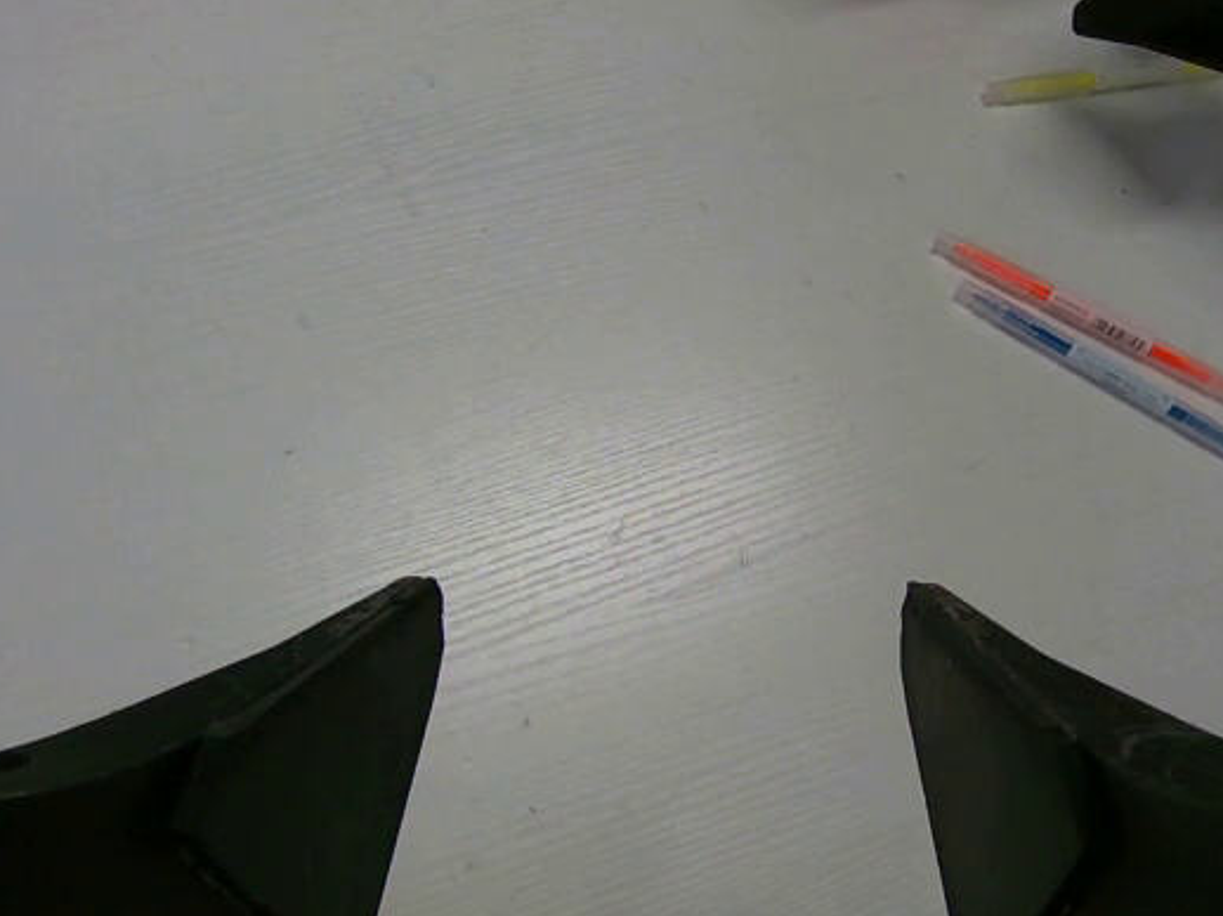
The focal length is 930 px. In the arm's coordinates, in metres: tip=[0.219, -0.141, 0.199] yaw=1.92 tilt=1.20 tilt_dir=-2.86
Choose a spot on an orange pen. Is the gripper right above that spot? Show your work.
Orange pen: at (1096, 324)
Going straight down, the gripper lands at: (601, 709)
Offset right in the picture ≈ 0.205 m
Offset up in the picture ≈ 0.162 m
Picture right, in the arm's axes = (cos(yaw), sin(yaw)) = (cos(1.92), sin(1.92)) = (-0.342, 0.940)
Picture up, in the arm's axes = (-sin(yaw), cos(yaw)) = (-0.940, -0.342)
Move = offset right × picture right + offset up × picture up = 0.205 × (-0.342, 0.940) + 0.162 × (-0.940, -0.342) = (-0.222, 0.137) m
Goal = tip + move = (0.219, -0.141) + (-0.222, 0.137) = (-0.003, -0.004) m
Distance to move = √((-0.222)² + 0.137²) = 0.261 m
Lined up (within 0.02 m)? 0.261 ≥ 0.02, so no
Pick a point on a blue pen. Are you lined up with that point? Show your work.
Blue pen: at (1115, 381)
Going straight down, the gripper lands at: (601, 709)
Offset right in the picture ≈ 0.209 m
Offset up in the picture ≈ 0.135 m
Picture right, in the arm's axes = (cos(yaw), sin(yaw)) = (cos(1.92), sin(1.92)) = (-0.342, 0.940)
Picture up, in the arm's axes = (-sin(yaw), cos(yaw)) = (-0.940, -0.342)
Move = offset right × picture right + offset up × picture up = 0.209 × (-0.342, 0.940) + 0.135 × (-0.940, -0.342) = (-0.198, 0.150) m
Goal = tip + move = (0.219, -0.141) + (-0.198, 0.150) = (0.021, 0.009) m
Distance to move = √((-0.198)² + 0.150²) = 0.248 m
Lined up (within 0.02 m)? 0.248 ≥ 0.02, so no
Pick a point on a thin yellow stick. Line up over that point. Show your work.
Thin yellow stick: at (1068, 86)
Going straight down, the gripper lands at: (601, 709)
Offset right in the picture ≈ 0.207 m
Offset up in the picture ≈ 0.285 m
Picture right, in the arm's axes = (cos(yaw), sin(yaw)) = (cos(1.92), sin(1.92)) = (-0.342, 0.940)
Picture up, in the arm's axes = (-sin(yaw), cos(yaw)) = (-0.940, -0.342)
Move = offset right × picture right + offset up × picture up = 0.207 × (-0.342, 0.940) + 0.285 × (-0.940, -0.342) = (-0.339, 0.097) m
Goal = tip + move = (0.219, -0.141) + (-0.339, 0.097) = (-0.120, -0.044) m
Distance to move = √((-0.339)² + 0.097²) = 0.353 m
Lined up before the move (within 0.02 m)? 0.353 ≥ 0.02, so no
